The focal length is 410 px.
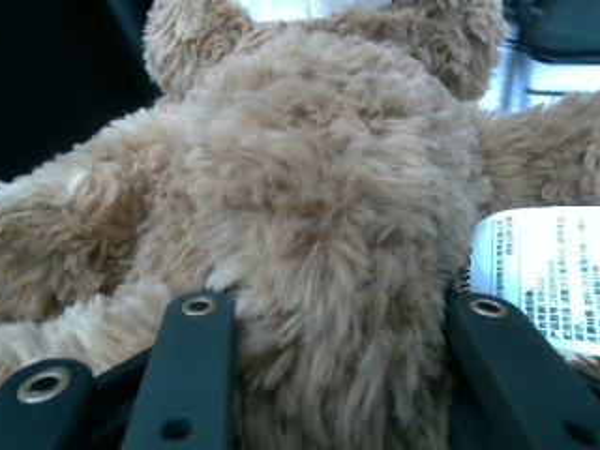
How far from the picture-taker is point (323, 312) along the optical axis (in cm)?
6.8

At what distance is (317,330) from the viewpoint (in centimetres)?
6.7

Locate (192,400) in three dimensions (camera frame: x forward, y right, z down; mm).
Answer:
(51, -14, 22)

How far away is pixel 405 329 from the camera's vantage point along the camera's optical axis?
0.070 meters

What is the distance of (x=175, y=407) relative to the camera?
0.164 ft

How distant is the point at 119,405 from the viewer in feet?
0.206

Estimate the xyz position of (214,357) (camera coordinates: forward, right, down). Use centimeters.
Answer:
(5.8, -1.2, 1.9)

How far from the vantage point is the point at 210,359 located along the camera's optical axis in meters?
0.058

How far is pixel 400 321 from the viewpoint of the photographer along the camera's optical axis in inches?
2.77

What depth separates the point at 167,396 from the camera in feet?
0.170

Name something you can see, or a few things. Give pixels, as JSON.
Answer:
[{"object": "teddy bear", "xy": [323, 188]}]
